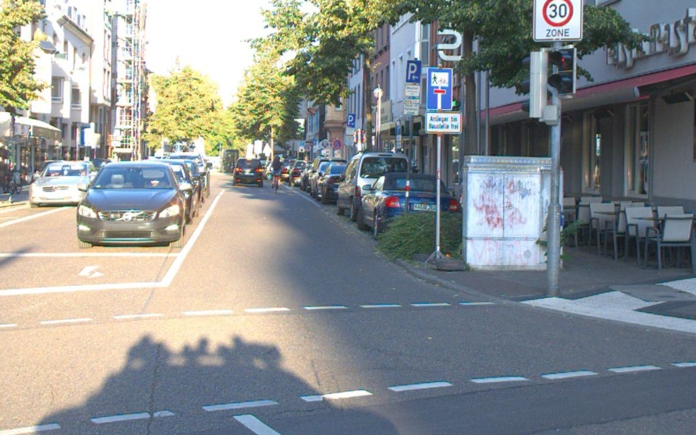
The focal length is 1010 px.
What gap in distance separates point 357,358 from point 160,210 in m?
9.67

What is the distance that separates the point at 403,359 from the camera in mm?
7919

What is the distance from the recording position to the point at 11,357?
7836 mm

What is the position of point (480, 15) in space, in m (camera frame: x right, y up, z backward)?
(2.20, 3.20, -16.74)

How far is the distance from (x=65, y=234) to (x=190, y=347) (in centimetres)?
1221

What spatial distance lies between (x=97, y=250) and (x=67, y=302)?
6259 mm

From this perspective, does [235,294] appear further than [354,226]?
No

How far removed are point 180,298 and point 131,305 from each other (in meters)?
0.64

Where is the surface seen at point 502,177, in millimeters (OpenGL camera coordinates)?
(2352, 583, -15395)

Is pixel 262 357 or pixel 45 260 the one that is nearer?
pixel 262 357

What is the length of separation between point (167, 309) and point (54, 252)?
676cm

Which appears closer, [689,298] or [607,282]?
[689,298]

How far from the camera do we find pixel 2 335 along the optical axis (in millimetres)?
8670

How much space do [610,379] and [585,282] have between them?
20.3ft

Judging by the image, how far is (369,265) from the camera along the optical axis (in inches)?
597

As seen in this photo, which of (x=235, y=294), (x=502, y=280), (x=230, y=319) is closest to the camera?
(x=230, y=319)

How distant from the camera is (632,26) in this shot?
19.2 m

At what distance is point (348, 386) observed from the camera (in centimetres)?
690

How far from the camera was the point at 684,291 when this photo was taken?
40.7 feet

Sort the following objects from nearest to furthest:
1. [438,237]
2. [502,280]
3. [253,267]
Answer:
[502,280], [253,267], [438,237]

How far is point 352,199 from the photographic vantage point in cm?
2744

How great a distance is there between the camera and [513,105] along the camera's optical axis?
23.6 metres

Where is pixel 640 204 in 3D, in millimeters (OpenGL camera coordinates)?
(4821, 206, -16786)
